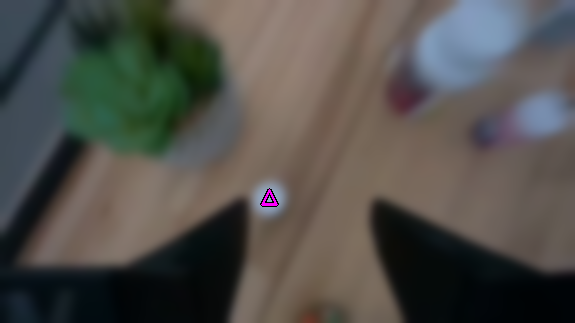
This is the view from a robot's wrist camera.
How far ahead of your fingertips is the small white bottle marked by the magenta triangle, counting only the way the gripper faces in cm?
Roughly 16.8 centimetres.
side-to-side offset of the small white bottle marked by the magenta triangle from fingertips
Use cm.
Left: 3.1 centimetres.
